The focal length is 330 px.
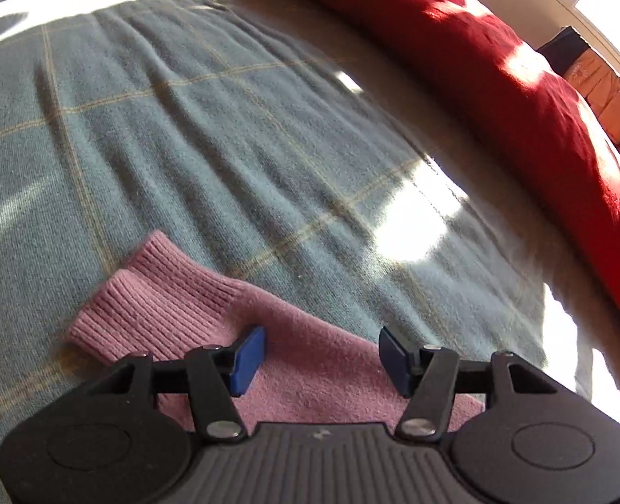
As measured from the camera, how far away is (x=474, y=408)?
0.166 m

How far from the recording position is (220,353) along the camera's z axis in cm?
9.8

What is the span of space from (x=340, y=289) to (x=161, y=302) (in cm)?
9.8

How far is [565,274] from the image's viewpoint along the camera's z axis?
0.321 metres

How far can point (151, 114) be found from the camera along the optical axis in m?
0.194

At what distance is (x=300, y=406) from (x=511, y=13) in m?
2.223

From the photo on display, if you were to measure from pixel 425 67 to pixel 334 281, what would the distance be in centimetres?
36.6

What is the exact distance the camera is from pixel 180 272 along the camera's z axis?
0.139 meters

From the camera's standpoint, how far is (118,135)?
175 millimetres

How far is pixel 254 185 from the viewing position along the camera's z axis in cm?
19.8

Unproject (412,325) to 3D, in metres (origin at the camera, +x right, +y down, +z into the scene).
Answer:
(0.063, 0.045, 0.194)

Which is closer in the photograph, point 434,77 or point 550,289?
point 550,289

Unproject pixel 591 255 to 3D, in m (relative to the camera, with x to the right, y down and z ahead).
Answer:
(0.390, 0.005, 0.336)

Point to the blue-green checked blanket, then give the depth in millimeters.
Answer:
(200, 131), 204 millimeters

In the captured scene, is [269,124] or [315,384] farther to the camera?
[269,124]

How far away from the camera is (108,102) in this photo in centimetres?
18.4

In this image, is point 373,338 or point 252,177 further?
point 252,177

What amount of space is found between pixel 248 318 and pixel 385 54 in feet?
1.481
